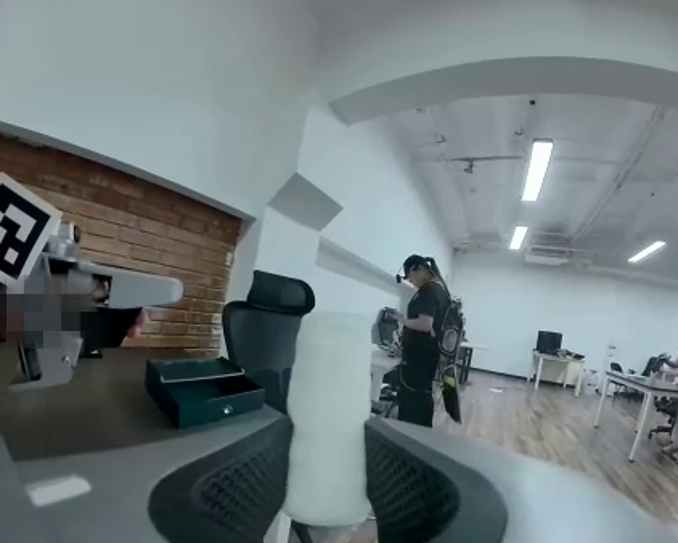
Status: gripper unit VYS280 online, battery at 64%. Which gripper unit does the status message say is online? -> The gripper unit that is online is VYS280.
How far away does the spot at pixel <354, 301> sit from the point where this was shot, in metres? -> 2.19 meters
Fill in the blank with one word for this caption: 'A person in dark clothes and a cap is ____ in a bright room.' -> Standing
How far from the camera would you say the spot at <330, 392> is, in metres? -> 0.10 meters
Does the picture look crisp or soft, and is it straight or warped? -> It looks rather soft, with straight lines bent by a wide-angle lens.
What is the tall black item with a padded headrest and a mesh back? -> An office chair
